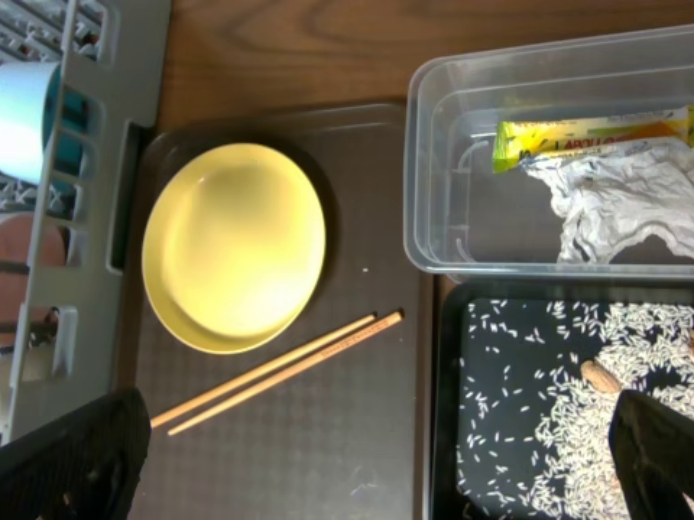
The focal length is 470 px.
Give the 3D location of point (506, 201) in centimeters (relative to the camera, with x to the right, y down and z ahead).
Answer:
(12.1, -4.4, 34.8)

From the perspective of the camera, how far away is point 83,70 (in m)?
0.42

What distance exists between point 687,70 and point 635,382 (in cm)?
20.5

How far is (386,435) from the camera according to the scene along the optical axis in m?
0.36

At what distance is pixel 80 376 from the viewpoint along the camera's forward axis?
0.42 meters

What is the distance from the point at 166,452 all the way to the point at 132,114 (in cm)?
32.0

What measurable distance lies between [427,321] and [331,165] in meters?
0.16

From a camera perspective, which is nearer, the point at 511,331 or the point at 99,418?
the point at 99,418

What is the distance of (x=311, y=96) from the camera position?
42.9 cm

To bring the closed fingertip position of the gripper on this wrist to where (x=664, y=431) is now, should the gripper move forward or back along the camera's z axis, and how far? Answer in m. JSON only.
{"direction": "back", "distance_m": 0.020}

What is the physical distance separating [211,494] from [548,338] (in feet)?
1.00

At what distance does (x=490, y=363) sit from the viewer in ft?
1.11

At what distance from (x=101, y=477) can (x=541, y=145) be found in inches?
12.58

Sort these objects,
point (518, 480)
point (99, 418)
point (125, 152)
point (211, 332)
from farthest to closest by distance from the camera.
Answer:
point (125, 152), point (211, 332), point (518, 480), point (99, 418)

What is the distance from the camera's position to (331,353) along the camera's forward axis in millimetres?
382

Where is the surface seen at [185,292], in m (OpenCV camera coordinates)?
(-0.148, 0.030, 0.443)

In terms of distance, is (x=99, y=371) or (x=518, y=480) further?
(x=99, y=371)

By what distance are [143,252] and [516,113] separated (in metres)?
0.34

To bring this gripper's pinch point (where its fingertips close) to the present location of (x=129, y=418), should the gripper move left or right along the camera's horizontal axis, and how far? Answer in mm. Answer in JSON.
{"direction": "left", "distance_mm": 47}

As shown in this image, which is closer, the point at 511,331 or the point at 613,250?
the point at 613,250

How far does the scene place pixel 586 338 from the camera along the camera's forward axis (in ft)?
1.04

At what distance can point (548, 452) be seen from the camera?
0.32 metres

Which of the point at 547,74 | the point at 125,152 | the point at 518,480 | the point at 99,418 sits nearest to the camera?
the point at 99,418

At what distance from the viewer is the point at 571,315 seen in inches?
12.72

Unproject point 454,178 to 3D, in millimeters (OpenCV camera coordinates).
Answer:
(83, -63, 357)

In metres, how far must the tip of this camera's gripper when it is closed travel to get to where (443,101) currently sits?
0.26

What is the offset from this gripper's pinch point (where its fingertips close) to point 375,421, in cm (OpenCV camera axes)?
(1.7, 9.0, 26.7)
